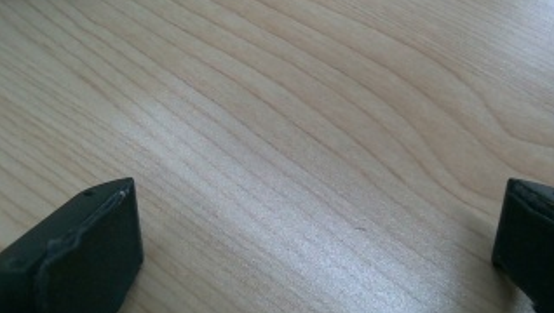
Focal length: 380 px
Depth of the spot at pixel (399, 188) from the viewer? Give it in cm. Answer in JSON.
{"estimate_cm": 10.6}
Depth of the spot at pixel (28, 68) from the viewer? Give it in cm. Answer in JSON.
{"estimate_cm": 13.1}
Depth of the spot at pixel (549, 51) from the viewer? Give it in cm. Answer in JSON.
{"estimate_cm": 13.1}
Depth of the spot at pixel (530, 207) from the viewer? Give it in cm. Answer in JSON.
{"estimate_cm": 7.3}
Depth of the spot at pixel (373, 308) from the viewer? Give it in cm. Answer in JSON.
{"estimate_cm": 9.1}
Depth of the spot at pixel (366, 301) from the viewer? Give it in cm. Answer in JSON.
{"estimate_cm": 9.2}
